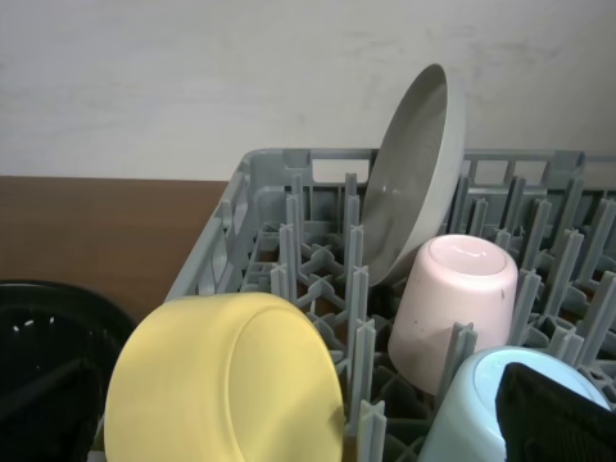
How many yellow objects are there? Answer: There is one yellow object.
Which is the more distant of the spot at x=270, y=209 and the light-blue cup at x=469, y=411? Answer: the spot at x=270, y=209
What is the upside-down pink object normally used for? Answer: It is normally used for holding a drink.
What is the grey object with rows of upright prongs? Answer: It is a dish rack.
